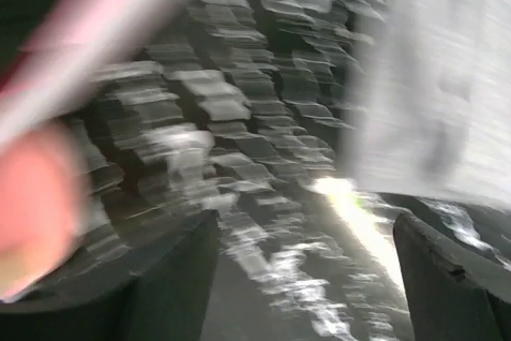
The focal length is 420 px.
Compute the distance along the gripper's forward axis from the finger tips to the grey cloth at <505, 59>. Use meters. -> Close to 0.181 meters.
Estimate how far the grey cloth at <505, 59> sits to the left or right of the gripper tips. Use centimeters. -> Approximately 14.4 centimeters right.
